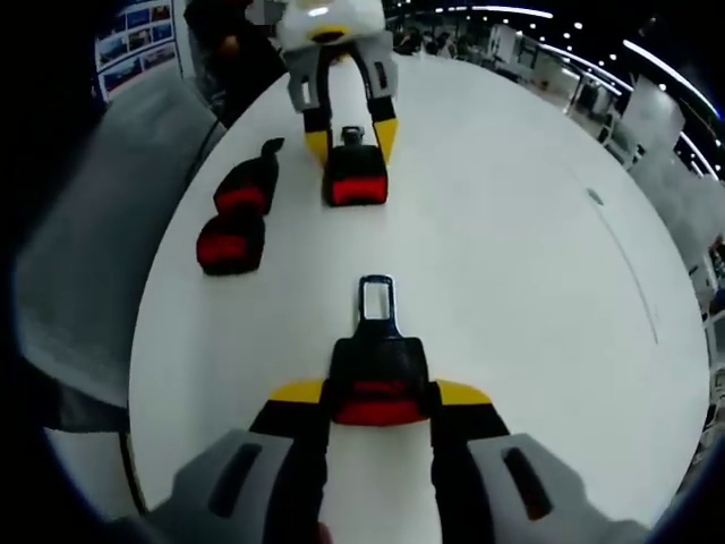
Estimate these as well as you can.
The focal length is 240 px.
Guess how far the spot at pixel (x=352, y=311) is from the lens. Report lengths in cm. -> roughly 15.3 cm
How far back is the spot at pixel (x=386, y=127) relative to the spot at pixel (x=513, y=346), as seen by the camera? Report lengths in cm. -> roughly 3.9 cm
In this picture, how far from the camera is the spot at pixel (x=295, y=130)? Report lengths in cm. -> roughly 28.8 cm
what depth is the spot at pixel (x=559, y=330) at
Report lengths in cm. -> roughly 14.5 cm
